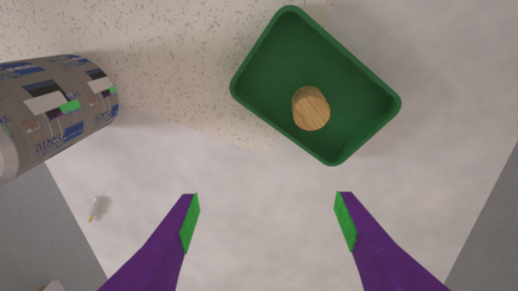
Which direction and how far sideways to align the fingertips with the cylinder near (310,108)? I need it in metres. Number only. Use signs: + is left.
-0.036
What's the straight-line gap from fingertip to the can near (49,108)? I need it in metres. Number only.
0.163
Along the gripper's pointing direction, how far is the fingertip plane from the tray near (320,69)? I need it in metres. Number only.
0.104
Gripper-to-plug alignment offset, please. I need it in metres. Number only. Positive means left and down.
(0.217, 0.119)
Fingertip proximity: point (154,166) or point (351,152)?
point (351,152)
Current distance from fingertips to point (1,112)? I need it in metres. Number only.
0.163
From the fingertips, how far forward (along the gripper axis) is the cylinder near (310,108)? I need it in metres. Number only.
0.070
